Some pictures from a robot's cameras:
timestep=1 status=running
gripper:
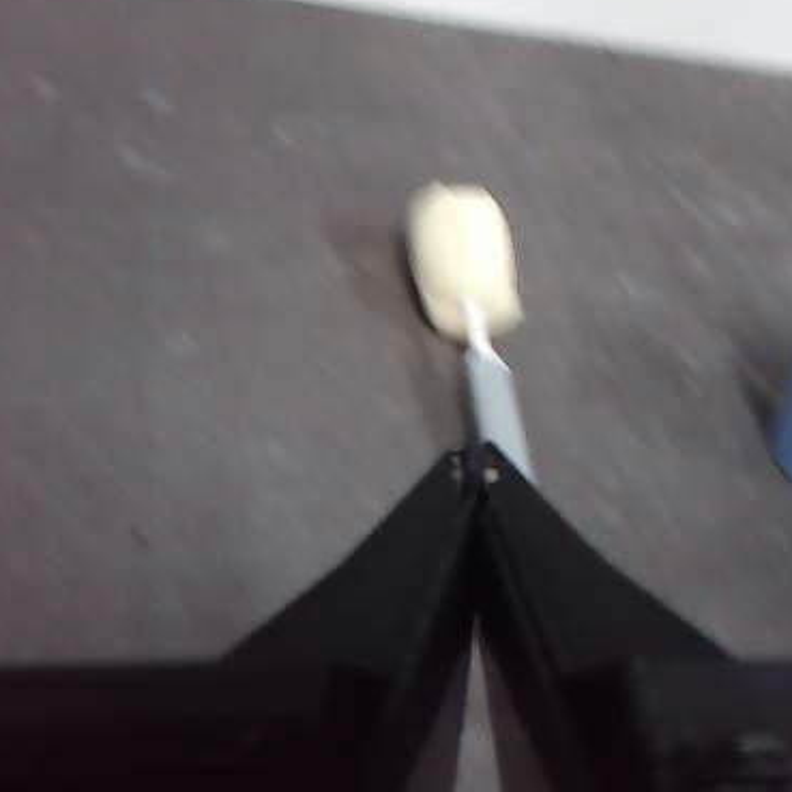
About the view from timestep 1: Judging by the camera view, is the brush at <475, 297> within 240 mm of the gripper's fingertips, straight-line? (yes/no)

no

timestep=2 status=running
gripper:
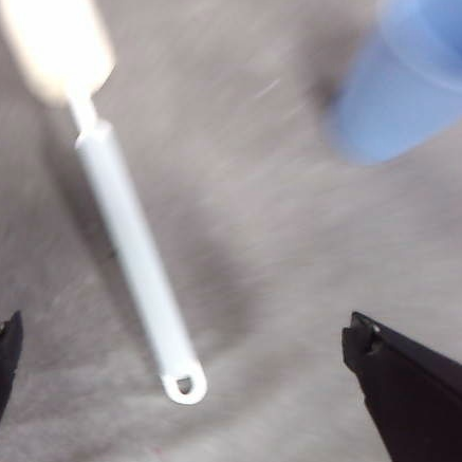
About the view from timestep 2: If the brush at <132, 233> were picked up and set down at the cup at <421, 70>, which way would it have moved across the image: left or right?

right

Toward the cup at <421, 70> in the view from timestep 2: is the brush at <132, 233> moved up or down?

up

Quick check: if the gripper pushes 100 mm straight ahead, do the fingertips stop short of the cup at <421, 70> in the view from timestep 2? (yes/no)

yes

